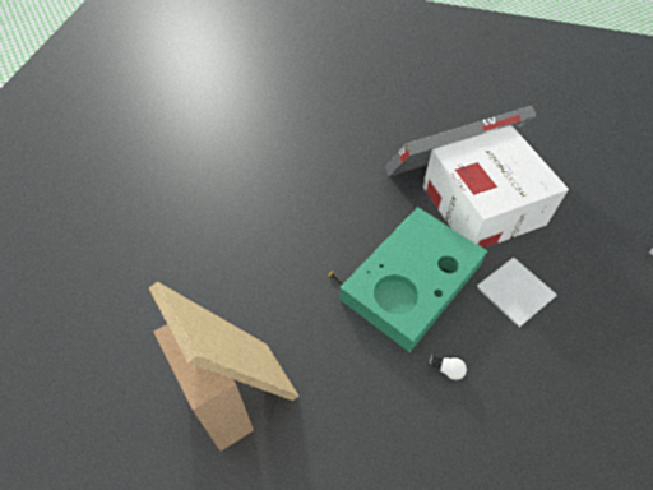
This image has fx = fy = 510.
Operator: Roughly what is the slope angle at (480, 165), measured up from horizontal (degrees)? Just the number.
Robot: 0
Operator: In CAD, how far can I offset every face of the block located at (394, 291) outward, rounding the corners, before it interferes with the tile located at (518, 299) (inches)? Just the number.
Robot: 0.4
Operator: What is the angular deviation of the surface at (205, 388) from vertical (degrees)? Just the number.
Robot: 90
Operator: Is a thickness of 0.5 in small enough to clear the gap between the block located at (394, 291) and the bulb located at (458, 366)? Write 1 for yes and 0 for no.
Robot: 1
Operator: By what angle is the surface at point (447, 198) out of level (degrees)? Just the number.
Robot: 90
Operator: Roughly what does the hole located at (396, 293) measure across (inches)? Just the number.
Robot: 1.8
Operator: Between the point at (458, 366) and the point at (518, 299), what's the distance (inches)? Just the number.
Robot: 4.4
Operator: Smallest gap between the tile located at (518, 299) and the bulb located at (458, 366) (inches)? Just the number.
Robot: 3.1
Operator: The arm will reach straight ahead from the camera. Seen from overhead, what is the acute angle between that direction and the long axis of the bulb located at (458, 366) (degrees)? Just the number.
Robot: 71
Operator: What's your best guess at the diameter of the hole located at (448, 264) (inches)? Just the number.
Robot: 0.9
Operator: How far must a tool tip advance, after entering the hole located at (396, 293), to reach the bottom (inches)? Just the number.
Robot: 0.5
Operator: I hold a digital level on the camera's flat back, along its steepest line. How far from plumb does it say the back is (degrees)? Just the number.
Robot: 56
